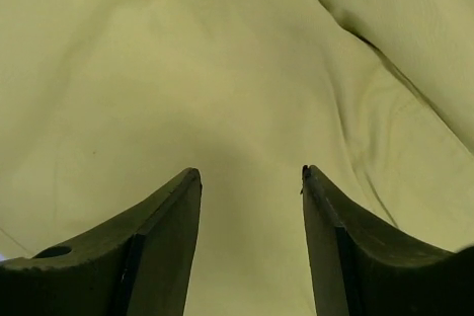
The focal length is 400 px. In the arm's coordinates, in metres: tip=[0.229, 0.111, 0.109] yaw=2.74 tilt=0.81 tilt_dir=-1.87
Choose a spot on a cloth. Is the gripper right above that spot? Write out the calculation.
Cloth: at (143, 28)
Where the gripper would land: (271, 146)
Gap right in the image ≈ -0.074 m
Gap up in the image ≈ 0.069 m
Image right, in the arm's axes = (cos(yaw), sin(yaw)) = (cos(2.74), sin(2.74)) = (-0.920, 0.391)
Image up, in the arm's axes = (-sin(yaw), cos(yaw)) = (-0.391, -0.920)
Move = gap right · image right + gap up · image up = -0.074 · (-0.920, 0.391) + 0.069 · (-0.391, -0.920) = (0.041, -0.092) m
Goal = tip + move = (0.229, 0.111) + (0.041, -0.092) = (0.270, 0.019) m
Distance to move = √(0.041² + (-0.092)²) = 0.101 m
Lined up (within 0.02 m)? 0.101 ≥ 0.02, so no
